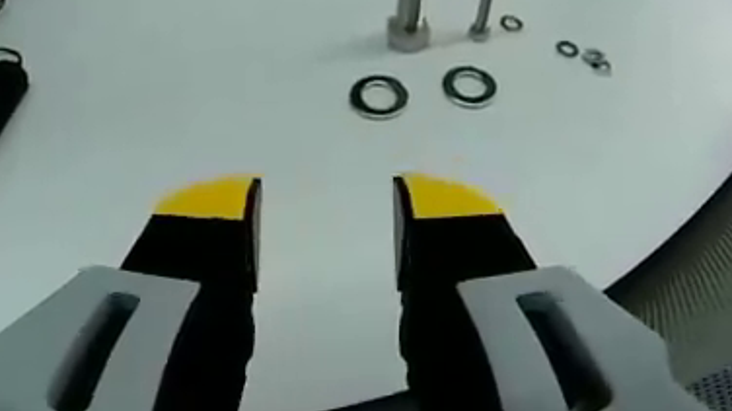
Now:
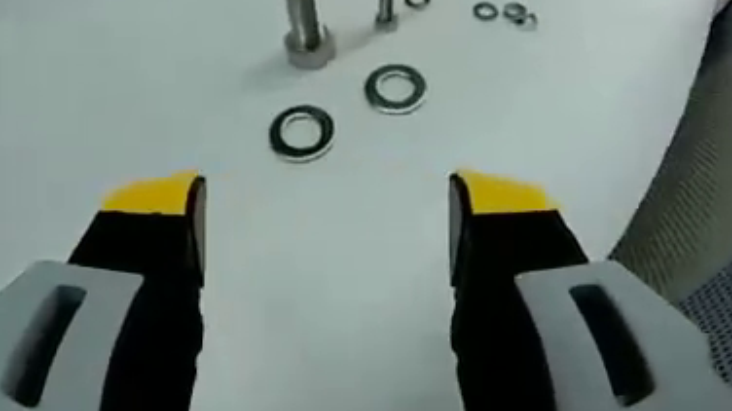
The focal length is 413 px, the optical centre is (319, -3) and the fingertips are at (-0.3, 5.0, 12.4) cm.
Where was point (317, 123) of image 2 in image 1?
[394, 93]
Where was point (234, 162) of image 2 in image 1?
[311, 109]
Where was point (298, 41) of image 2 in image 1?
[400, 23]
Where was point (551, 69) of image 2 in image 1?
[613, 114]
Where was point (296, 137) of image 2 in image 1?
[374, 99]
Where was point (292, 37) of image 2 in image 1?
[395, 20]
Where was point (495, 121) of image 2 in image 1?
[547, 139]
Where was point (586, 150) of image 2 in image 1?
[619, 192]
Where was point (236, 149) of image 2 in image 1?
[315, 98]
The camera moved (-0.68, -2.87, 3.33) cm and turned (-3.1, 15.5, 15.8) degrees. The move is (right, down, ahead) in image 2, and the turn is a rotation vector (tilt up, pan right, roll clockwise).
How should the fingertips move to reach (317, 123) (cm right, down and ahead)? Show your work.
In image 1: (394, 93)
Lens distortion: small
Corrected for the turn = (394, 93) rotated by (3.1, -15.5, -15.8) degrees = (302, 60)
Disparity in y = 60 - 123 = -63 px
Pixels from centre = 60 - (-3) = 63 px
Depth = (focal length · move down - pixels from centre · move ahead) / disparity = (413 · (-2.87) - 63 · 3.33) / (-63) = (-1185.31 - 209.79) / (-63) = -1395.1 / (-63) = 22.1 cm
Right of the camera ≈ -0.1 cm
Down from the camera ≈ 7.0 cm
From the fingertips = (right, down, depth) - fingertips = (-0.1, 7.0, 22.1) - (-0.3, 5.0, 12.4) = (0.2, 2.0, 9.7) cm
Is that point where the fingertips would close? no
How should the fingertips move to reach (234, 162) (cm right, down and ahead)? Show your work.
In image 1: (311, 109)
Lens distortion: too large to triangulate
Depth ≈ 20.6 cm
Right of the camera ≈ -4.6 cm
Down from the camera ≈ 8.9 cm
From the fingertips = (right, down, depth) - fingertips = (-4.6, 8.9, 20.6) - (-0.3, 5.0, 12.4) = (-4.3, 3.9, 8.2) cm
Is that point where the fingertips would close? no
